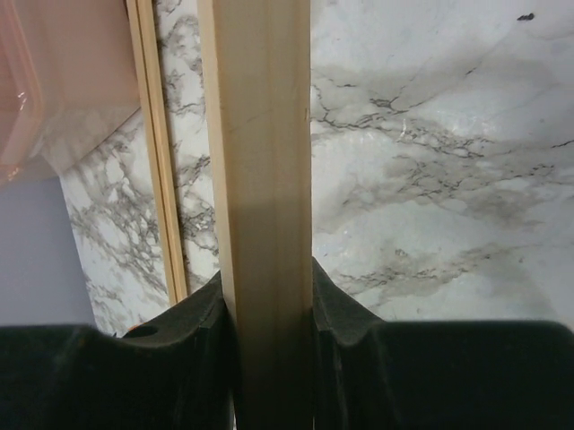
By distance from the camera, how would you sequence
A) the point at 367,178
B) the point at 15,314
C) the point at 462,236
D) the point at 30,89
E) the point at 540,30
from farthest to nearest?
the point at 15,314, the point at 30,89, the point at 367,178, the point at 462,236, the point at 540,30

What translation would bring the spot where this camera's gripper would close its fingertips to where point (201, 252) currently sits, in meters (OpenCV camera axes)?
(-0.090, 0.019, 0.236)

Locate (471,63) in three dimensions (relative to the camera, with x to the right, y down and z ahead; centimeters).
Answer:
(9.0, -7.6, 17.2)

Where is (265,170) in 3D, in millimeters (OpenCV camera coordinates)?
(-5, -11, 82)

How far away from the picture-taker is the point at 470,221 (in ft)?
0.625

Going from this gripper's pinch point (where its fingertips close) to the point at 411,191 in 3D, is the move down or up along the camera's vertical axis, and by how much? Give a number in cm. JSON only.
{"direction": "up", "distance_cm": 3.5}

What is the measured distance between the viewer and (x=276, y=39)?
0.251ft

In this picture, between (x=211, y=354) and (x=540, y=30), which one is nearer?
(x=211, y=354)

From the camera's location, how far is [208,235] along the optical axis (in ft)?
1.205

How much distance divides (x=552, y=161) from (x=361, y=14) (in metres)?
0.129

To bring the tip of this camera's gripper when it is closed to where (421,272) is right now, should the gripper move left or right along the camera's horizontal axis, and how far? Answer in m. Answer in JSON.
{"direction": "right", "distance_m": 0.088}

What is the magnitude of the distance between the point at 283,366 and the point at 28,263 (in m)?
0.801

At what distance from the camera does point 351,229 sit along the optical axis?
24.5 cm

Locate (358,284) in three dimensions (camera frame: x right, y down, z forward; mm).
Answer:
(49, 48, 252)

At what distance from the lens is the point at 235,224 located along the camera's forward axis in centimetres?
8.3

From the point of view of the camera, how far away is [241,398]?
0.308 feet

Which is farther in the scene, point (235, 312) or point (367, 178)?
point (367, 178)

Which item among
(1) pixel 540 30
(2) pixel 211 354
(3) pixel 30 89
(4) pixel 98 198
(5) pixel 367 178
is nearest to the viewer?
(2) pixel 211 354

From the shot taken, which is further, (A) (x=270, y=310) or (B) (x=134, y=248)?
(B) (x=134, y=248)

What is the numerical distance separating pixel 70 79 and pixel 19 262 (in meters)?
0.557

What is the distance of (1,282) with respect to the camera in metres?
0.671

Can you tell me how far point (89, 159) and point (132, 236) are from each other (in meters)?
0.151

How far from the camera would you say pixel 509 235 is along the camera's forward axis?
0.179 meters

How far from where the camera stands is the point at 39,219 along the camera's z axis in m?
0.705

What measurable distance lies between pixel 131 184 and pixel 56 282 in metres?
0.438

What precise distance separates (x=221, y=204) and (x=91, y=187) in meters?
0.570

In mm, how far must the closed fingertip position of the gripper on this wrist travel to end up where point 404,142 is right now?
111
